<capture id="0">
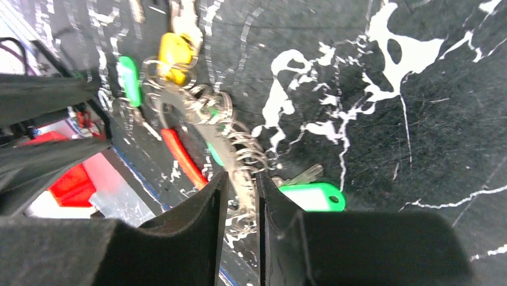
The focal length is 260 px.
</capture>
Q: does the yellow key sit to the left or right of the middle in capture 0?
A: left
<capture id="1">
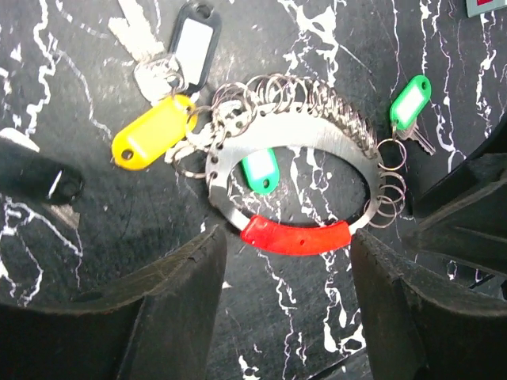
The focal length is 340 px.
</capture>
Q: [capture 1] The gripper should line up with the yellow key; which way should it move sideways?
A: left
